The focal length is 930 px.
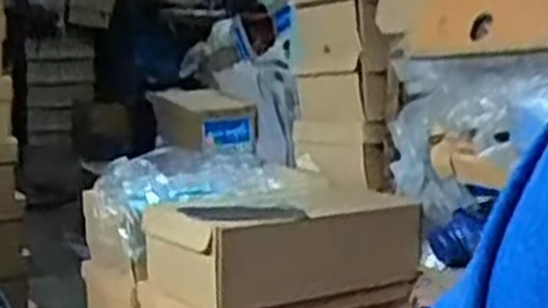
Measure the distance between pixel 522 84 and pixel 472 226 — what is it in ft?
0.706

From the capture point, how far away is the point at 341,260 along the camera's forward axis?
3.667ft

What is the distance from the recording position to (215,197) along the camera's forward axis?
1160 mm

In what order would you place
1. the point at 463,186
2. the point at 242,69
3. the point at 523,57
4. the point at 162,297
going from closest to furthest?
the point at 523,57 < the point at 162,297 < the point at 463,186 < the point at 242,69

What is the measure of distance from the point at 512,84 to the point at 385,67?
0.315m

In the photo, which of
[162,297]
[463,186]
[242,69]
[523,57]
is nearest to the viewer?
[523,57]

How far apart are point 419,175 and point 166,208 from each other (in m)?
0.349

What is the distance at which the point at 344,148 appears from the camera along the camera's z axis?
1.334 metres

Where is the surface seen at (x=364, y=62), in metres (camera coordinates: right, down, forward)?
(0.127, -0.129, 1.309)

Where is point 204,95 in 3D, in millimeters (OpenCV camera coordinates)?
(-184, -154, 2465)

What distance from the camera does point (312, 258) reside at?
3.575 ft

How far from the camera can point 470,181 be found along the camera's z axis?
1192mm

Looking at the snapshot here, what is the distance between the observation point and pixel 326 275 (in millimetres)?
1109

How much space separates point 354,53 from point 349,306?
1.218ft

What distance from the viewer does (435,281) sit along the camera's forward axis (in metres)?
1.158

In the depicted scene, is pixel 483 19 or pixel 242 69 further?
pixel 242 69

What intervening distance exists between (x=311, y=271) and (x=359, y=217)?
9.4cm

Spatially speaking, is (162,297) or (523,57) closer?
(523,57)

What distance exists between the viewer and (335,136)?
4.357 ft

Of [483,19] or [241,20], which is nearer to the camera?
[483,19]

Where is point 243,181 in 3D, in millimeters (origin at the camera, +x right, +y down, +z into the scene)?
(-42, 39, 1291)

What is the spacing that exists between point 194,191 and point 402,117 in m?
0.294

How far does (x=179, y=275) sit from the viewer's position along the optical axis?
3.420 ft
